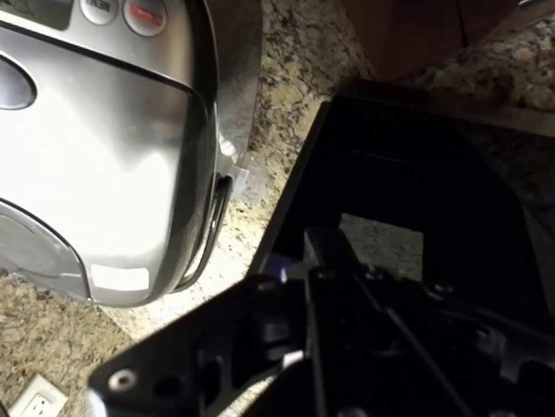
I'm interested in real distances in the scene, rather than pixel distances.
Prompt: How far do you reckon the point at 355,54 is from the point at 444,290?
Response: Best guess: 11.5 inches.

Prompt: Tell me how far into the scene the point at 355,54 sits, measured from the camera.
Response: About 14.5 inches from the camera.

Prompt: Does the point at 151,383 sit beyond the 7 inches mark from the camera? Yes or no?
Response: No.

